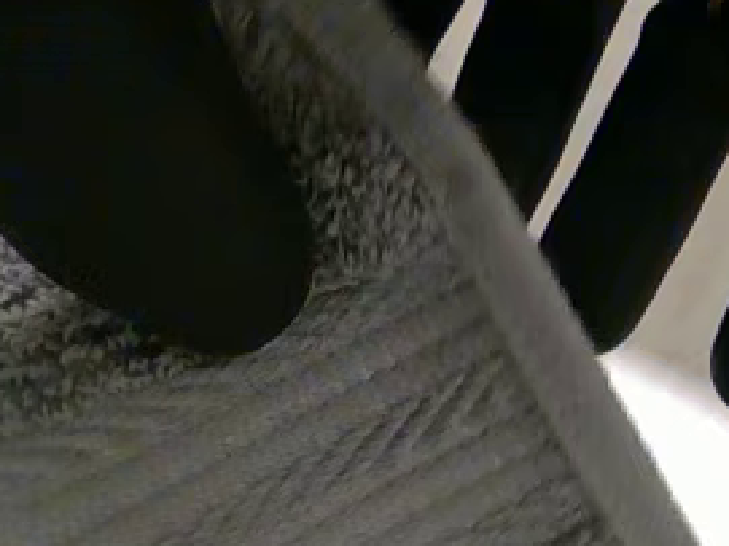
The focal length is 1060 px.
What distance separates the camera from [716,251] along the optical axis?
503mm

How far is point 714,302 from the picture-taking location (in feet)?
1.65

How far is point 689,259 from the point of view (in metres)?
0.51

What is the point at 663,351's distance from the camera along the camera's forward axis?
1.702 feet
